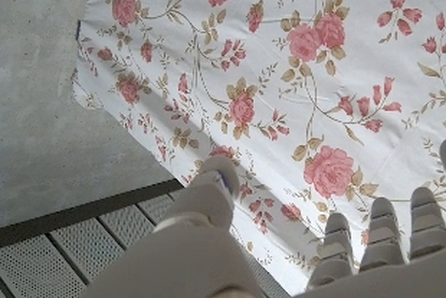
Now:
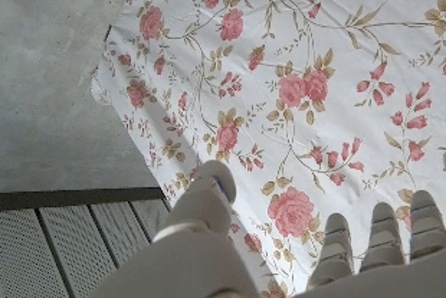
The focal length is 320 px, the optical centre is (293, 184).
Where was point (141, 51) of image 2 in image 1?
[122, 40]
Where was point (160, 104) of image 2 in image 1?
[156, 93]
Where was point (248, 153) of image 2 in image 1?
[269, 122]
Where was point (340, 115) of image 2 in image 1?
[364, 57]
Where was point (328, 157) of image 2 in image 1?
[359, 105]
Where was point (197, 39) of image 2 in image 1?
[183, 12]
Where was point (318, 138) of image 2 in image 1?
[344, 88]
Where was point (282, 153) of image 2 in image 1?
[307, 113]
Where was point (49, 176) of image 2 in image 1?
[50, 197]
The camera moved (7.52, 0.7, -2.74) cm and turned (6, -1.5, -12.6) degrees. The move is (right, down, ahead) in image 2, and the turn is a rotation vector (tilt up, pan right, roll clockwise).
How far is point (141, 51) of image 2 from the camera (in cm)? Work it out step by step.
Same point in image 1: (122, 40)
Lens distortion: small, but non-square pixels can throw off triangulation
Depth ≈ 81.2 cm
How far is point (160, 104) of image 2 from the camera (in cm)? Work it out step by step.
Same point in image 1: (156, 93)
Lens distortion: small, but non-square pixels can throw off triangulation
Depth ≈ 77.9 cm
